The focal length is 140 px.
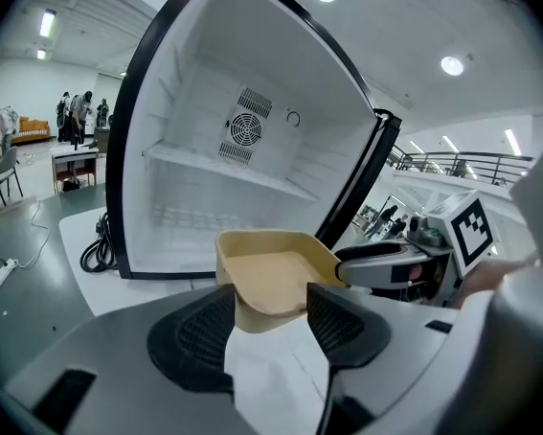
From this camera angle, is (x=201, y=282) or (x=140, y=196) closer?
(x=140, y=196)

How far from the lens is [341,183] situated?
31.0 centimetres

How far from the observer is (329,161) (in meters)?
0.332

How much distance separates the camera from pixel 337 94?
0.740 feet

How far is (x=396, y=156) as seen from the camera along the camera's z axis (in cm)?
413.7

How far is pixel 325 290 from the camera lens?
0.083 metres

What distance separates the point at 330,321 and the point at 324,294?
0.016m

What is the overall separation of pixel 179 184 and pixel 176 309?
1.154 feet

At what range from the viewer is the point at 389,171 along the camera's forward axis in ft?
14.010

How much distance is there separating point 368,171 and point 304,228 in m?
0.209

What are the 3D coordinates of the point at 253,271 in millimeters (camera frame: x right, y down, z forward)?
(-19, 56, 143)

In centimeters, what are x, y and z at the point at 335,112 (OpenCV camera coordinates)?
(16.5, -26.7, 30.0)

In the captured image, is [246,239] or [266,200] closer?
[246,239]

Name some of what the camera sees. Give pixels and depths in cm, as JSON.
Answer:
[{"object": "container", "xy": [272, 269], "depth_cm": 15.4}]

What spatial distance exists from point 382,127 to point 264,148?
0.304 meters

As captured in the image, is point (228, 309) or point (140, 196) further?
point (140, 196)

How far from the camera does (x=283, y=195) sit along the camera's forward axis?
1.462ft

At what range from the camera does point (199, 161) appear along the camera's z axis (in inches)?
8.04
